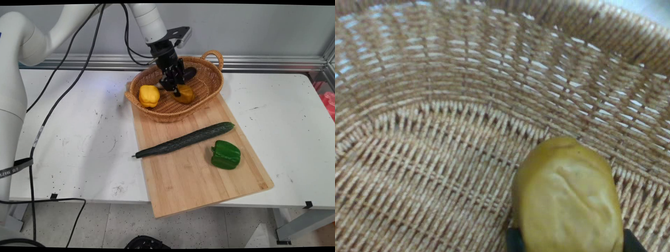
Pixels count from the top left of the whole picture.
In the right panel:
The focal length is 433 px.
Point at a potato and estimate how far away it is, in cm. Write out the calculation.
Pixel: (571, 217)
Edges: (520, 232), (622, 224)
Size in the image = sqrt((622 - 520)^2 + (232 - 224)^2) = 102 px
Actual size ≈ 4.0 cm
Depth = focal length * actual size / size in the image = 433 * 4.0 / 102 = 17.0 cm
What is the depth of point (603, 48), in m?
0.211
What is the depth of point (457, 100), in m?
0.265
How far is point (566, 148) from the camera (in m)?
0.190
